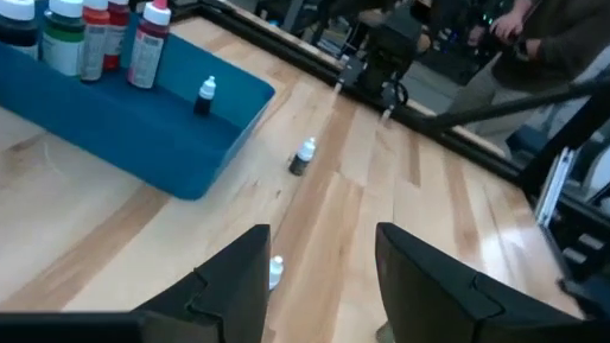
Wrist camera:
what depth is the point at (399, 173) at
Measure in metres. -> Roughly 0.596 m.
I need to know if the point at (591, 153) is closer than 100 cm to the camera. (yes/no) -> No.
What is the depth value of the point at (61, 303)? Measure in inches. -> Roughly 9.4 in.
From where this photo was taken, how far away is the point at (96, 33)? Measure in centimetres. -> Roughly 38.6 cm.
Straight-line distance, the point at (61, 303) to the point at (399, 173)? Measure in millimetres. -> Roughly 475 mm.
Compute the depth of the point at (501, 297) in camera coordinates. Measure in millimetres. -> Roughly 65 mm.
